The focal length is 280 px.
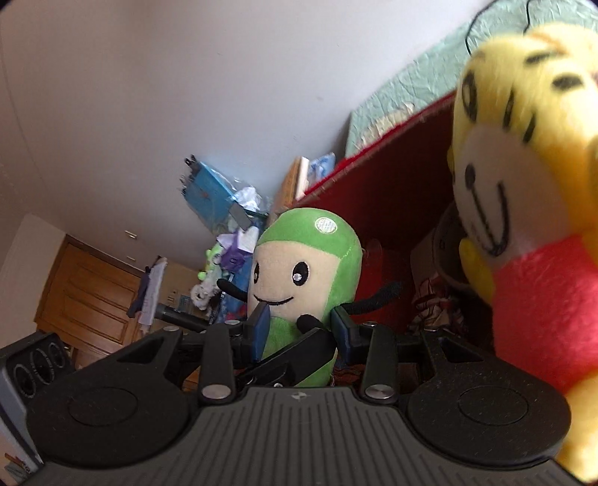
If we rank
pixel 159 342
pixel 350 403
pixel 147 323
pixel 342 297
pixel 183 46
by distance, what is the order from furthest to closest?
pixel 147 323 → pixel 183 46 → pixel 342 297 → pixel 159 342 → pixel 350 403

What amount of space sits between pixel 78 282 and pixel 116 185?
160.7cm

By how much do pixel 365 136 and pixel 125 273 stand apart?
2.526 meters

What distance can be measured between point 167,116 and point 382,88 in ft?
1.904

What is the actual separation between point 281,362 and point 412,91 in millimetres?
472

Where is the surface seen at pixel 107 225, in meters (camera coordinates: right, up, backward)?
(-1.225, 0.106, -1.456)

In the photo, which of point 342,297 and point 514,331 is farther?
point 342,297

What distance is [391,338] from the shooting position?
0.083m

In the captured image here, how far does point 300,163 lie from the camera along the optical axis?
0.603 meters

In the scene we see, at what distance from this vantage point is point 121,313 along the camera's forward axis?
208.4cm

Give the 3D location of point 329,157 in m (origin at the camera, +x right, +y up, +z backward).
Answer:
(0.067, 0.195, -0.621)

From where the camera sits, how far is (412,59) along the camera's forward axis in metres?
0.433

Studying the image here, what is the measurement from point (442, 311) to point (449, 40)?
479mm

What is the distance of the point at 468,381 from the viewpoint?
0.177 feet

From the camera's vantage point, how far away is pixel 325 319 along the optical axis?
0.140m

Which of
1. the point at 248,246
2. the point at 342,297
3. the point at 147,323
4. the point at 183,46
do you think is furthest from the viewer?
the point at 147,323

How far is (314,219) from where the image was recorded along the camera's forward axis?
159 mm

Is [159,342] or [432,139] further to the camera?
[432,139]

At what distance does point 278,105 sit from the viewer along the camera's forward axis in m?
0.611

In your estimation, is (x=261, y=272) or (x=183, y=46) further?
(x=183, y=46)

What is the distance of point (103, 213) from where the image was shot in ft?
4.295

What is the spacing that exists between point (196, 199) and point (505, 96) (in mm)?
981

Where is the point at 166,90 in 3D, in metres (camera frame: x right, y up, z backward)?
(-0.353, 0.400, -0.593)
